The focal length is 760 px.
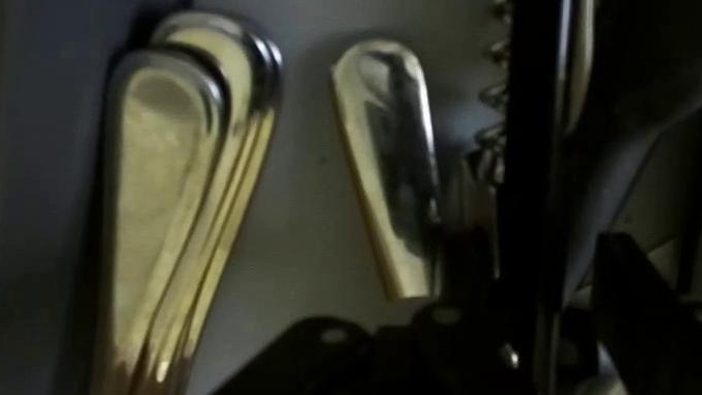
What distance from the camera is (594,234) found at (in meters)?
0.171

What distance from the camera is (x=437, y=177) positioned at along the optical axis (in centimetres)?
16.9

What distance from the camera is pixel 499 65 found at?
161mm

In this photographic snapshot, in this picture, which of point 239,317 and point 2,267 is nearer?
point 2,267

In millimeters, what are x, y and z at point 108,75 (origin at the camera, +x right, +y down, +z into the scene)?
(-48, -24, 154)

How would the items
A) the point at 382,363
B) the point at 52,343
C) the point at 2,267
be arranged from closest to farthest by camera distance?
the point at 382,363 < the point at 2,267 < the point at 52,343

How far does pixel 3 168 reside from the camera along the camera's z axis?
0.136 m

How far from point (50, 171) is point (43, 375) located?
0.056 m

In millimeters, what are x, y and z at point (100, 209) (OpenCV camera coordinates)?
(-56, 3, 173)

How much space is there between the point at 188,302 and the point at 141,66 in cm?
5.6

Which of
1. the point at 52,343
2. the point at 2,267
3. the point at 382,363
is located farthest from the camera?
the point at 52,343

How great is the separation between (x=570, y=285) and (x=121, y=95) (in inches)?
4.25

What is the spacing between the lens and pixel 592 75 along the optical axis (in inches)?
6.33

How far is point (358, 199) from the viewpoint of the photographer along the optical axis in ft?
0.571

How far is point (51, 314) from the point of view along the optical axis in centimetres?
17.2

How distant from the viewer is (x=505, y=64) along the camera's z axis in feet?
0.523

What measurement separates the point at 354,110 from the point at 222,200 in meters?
0.035

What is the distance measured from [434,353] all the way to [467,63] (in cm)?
7.2

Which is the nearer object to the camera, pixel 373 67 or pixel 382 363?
pixel 382 363

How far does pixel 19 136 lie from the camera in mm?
137

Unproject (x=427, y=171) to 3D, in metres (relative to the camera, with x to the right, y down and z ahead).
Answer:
(0.017, -0.006, 0.167)

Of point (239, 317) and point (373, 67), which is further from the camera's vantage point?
point (239, 317)

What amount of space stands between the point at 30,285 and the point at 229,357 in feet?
0.190
